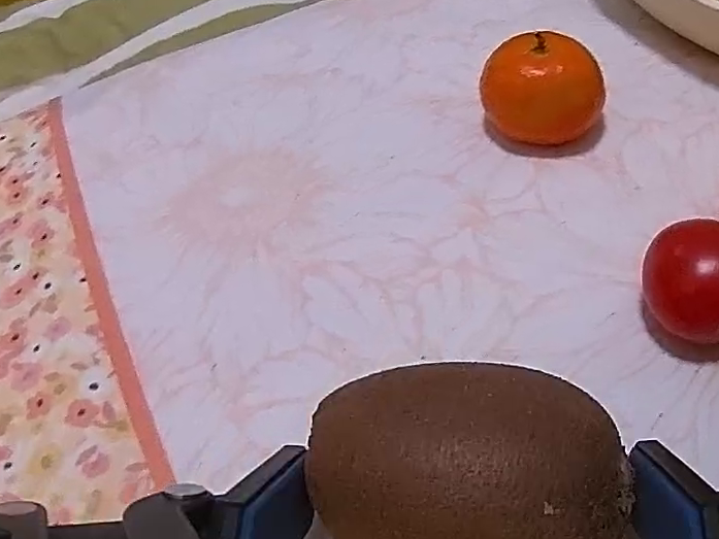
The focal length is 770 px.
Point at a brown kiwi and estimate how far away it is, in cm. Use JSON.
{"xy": [471, 483], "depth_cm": 12.8}
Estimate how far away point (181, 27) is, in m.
0.608
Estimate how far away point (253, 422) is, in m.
0.180
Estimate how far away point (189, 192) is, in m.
0.231
